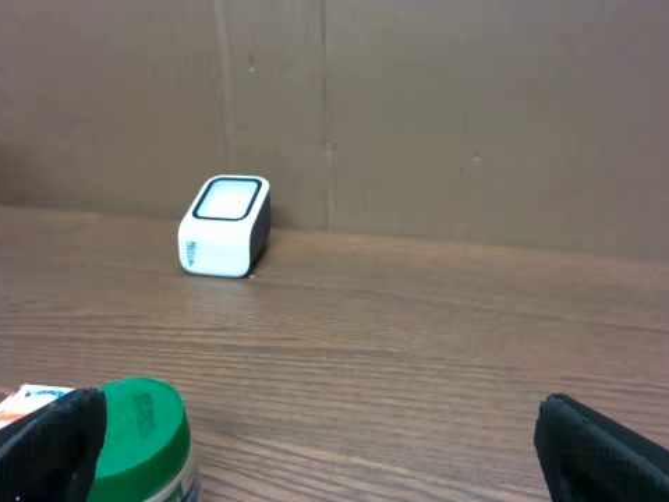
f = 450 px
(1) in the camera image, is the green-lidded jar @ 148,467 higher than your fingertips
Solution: no
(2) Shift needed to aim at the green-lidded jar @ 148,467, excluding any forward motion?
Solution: 0.081 m to the left; 0.109 m down
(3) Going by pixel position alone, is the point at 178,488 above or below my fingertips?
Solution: below
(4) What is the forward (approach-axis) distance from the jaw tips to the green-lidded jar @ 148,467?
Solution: approximately 0.076 m
